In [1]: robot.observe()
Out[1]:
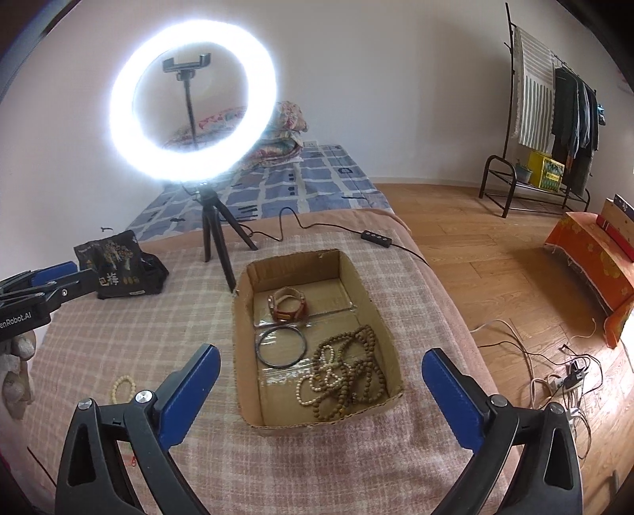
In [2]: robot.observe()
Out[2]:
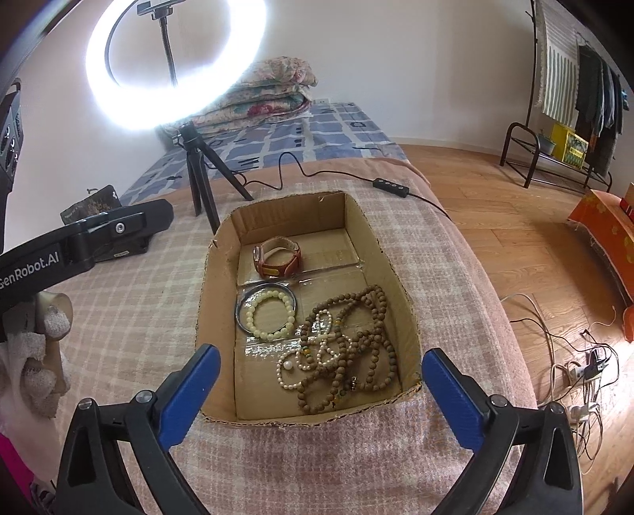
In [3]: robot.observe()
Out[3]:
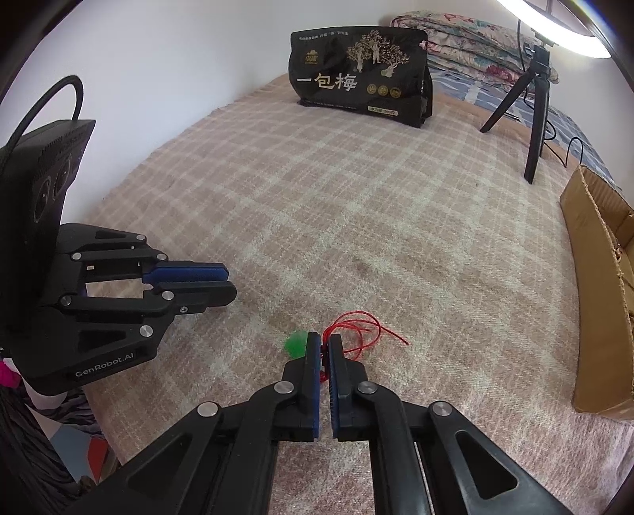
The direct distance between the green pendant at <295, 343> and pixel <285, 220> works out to 4in.
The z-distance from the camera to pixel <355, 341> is 5in.
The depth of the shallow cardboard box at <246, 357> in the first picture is 11in.
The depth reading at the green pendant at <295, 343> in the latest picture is 5in.
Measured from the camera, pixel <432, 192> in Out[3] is 8in away.
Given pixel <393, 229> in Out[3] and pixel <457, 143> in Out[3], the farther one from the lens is pixel <457, 143> in Out[3].
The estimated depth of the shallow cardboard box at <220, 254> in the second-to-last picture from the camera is 11in.
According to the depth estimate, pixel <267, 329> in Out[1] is 14in from the camera.
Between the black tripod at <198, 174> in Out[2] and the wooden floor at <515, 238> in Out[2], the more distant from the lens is the wooden floor.
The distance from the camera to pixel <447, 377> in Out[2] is 3in.
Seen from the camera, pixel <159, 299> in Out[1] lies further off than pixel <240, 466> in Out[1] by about 8in.
